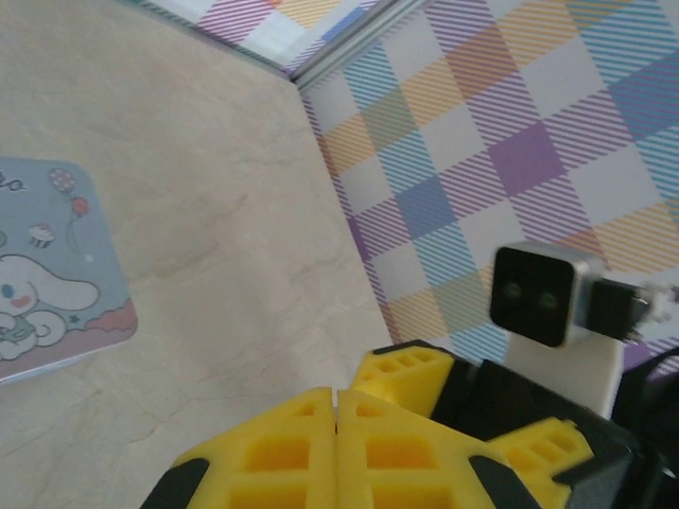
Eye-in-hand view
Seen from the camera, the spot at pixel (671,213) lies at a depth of 557 millimeters.
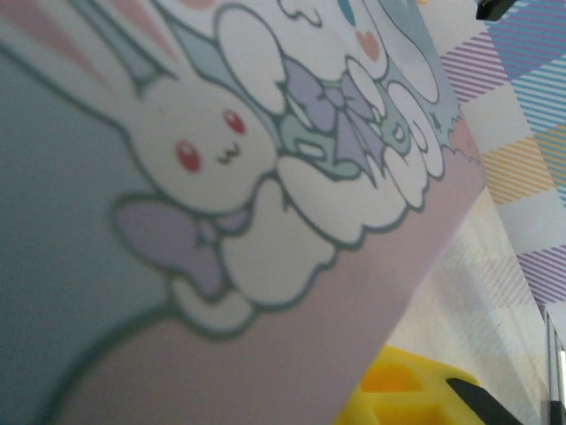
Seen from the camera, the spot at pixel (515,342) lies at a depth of 353 millimeters.
